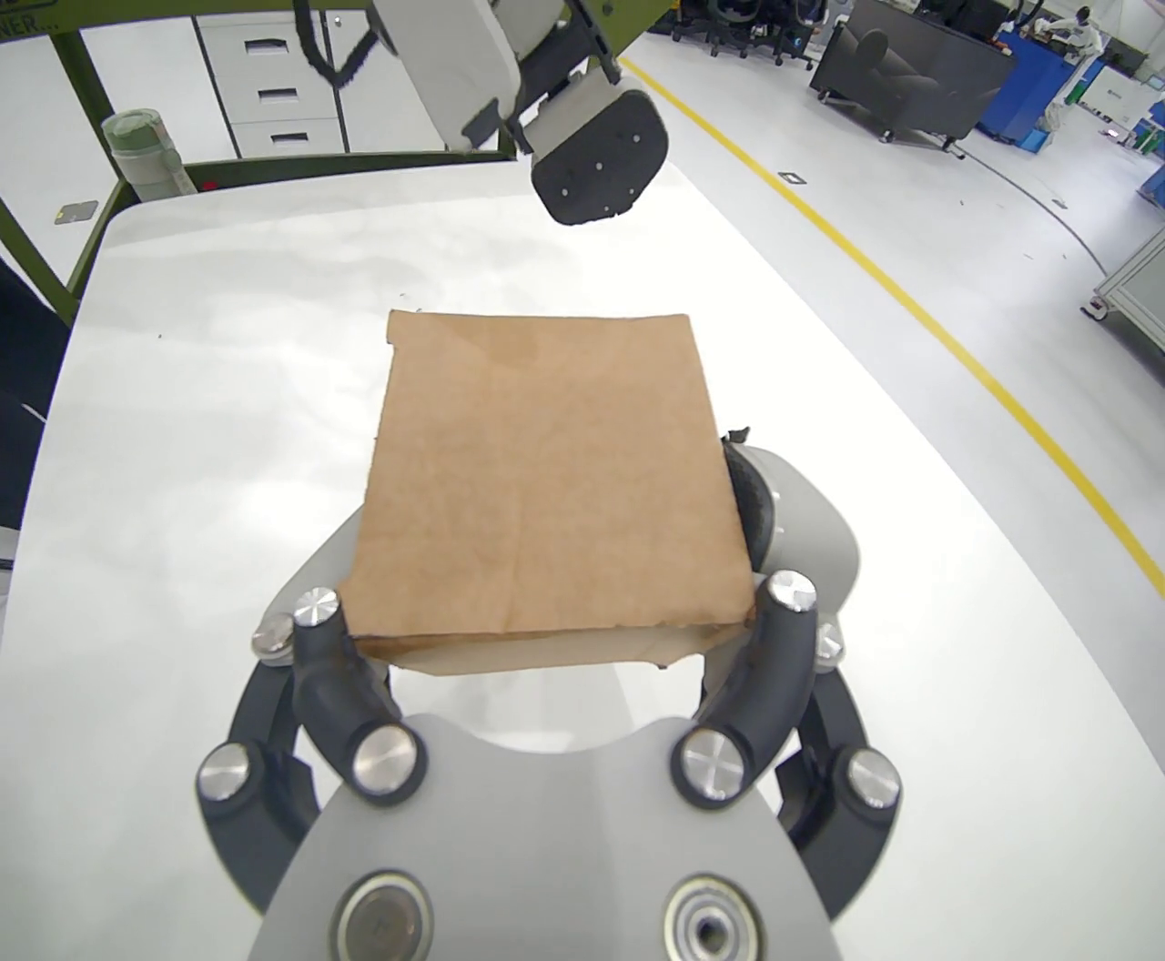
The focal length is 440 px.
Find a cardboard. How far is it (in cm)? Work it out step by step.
Position in the image: (552, 509)
Opposite edges: (367, 492), (733, 496)
Size in pixels = sqrt((733 - 367)**2 + (496 - 492)**2) = 366 px
Real size ~ 7.5 cm
Depth = focal length * real size / size in pixels = 440 * 7.5 / 366 = 9.0 cm
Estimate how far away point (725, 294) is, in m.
0.394
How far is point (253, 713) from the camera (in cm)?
7.3
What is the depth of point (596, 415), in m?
0.098
